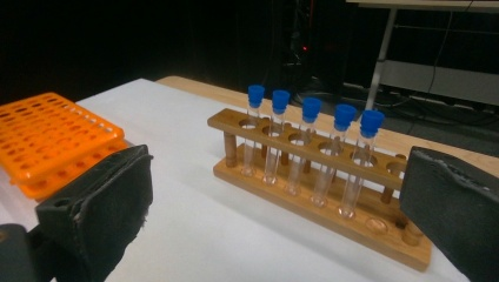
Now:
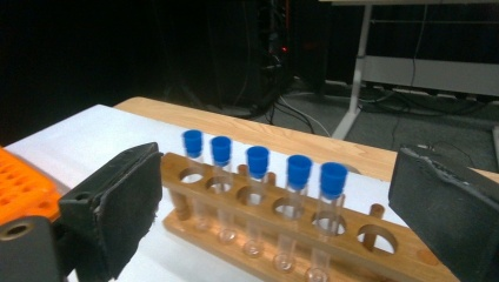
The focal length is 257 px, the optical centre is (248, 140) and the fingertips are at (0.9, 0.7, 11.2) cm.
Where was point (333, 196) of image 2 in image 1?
[370, 134]
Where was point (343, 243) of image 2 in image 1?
[374, 170]
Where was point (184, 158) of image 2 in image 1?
[240, 112]
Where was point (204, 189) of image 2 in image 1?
[260, 133]
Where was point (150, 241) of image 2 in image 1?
[201, 182]
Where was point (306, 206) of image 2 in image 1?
[345, 148]
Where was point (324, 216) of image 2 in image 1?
[358, 157]
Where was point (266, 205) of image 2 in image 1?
[312, 146]
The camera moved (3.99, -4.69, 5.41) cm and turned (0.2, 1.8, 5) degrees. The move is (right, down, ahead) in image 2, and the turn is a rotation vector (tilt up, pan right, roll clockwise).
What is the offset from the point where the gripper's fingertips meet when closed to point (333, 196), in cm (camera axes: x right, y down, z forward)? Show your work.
In image 1: (370, 134)
Lens distortion: small
Corrected for the turn = (370, 134) rotated by (-0.2, -1.8, -5) degrees = (359, 125)
Disparity in y = 125 - 196 = -71 px
Pixels from centre = 125 - 140 = -15 px
Depth = (focal length * move down - pixels from centre * move ahead) / disparity = (257 * (-4.69) - (-15) * 5.41) / (-71) = (-1205.33 - (-81.15)) / (-71) = -1124.18 / (-71) = 15.8 cm
Right of the camera = (x - centre x) * depth / focal length = (333 - 248) * 15.8 / 257 = 5.2 cm
Down from the camera = (y - centre y) * depth / focal length = (196 - 140) * 15.8 / 257 = 3.4 cm
From the fingertips = (right, down, depth) - fingertips = (5.2, 3.4, 15.8) - (0.9, 0.7, 11.2) = (4.3, 2.7, 4.6) cm
Between the fingers? no
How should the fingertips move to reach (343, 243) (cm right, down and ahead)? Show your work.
In image 1: (374, 170)
Lens distortion: small
Corrected for the turn = (374, 170) rotated by (-0.2, -1.8, -5) degrees = (366, 160)
Disparity in y = 160 - 243 = -83 px
Pixels from centre = 160 - 140 = 20 px
Depth = (focal length * move down - pixels from centre * move ahead) / disparity = (257 * (-4.69) - 20 * 5.41) / (-83) = (-1205.33 - 108.2) / (-83) = -1313.53 / (-83) = 15.8 cm
Right of the camera = (x - centre x) * depth / focal length = (343 - 248) * 15.8 / 257 = 5.8 cm
Down from the camera = (y - centre y) * depth / focal length = (243 - 140) * 15.8 / 257 = 6.3 cm
From the fingertips = (right, down, depth) - fingertips = (5.8, 6.3, 15.8) - (0.9, 0.7, 11.2) = (4.9, 5.6, 4.6) cm
Between the fingers? no
